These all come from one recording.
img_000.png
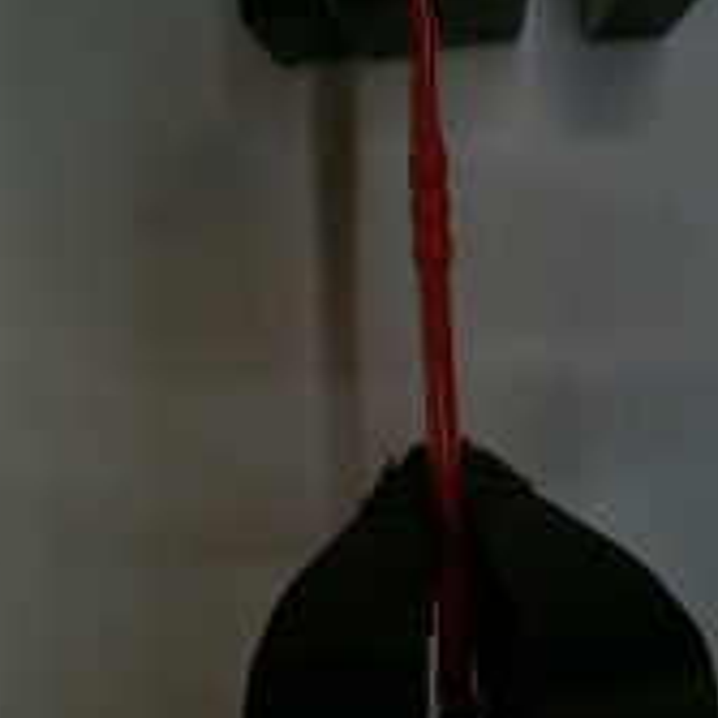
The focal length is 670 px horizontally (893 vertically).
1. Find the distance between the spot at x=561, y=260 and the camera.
17.9 cm
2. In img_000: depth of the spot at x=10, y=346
20.3 cm
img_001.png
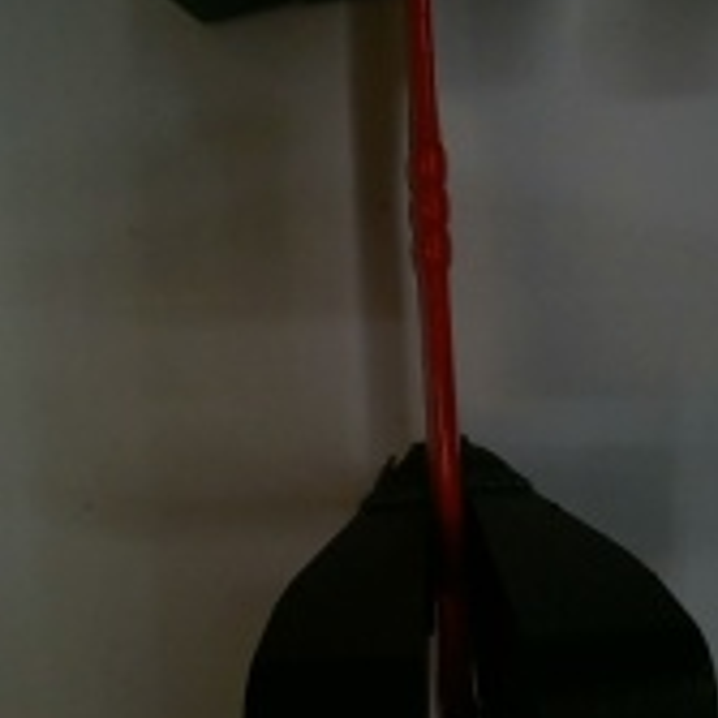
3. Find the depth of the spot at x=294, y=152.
14.8 cm
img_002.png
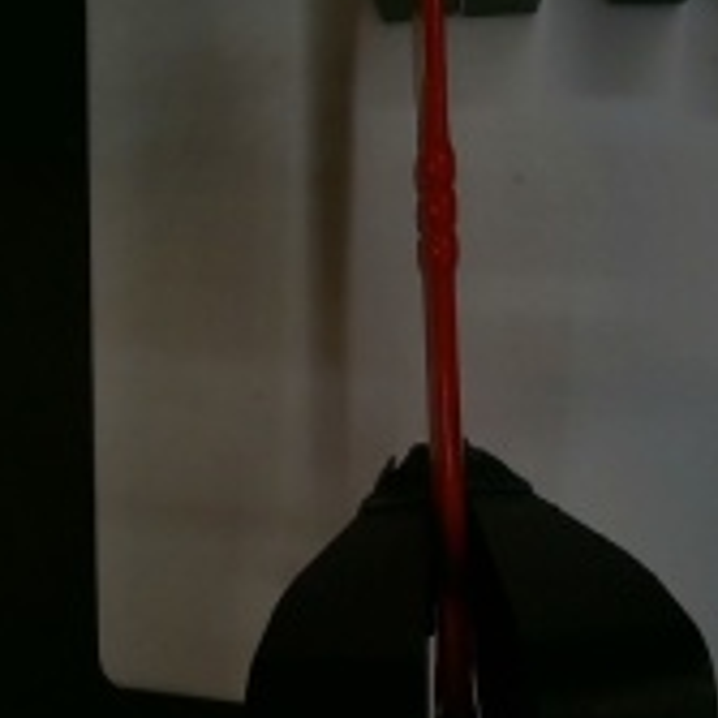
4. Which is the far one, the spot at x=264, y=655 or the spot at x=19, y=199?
the spot at x=19, y=199
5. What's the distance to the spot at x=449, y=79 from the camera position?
18.1 cm
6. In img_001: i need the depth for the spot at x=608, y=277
14.0 cm
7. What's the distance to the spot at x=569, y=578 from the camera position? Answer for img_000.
8.3 cm
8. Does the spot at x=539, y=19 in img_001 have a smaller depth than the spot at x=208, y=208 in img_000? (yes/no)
yes
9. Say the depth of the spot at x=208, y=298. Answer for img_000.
19.4 cm
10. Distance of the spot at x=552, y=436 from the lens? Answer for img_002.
18.5 cm
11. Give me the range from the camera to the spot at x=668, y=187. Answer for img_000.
17.3 cm
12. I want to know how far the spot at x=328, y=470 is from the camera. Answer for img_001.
15.4 cm
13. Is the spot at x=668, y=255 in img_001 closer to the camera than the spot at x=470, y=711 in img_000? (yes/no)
no
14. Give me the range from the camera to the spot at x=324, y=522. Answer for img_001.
15.5 cm
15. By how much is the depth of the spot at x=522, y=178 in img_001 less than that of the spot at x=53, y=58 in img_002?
5.7 cm
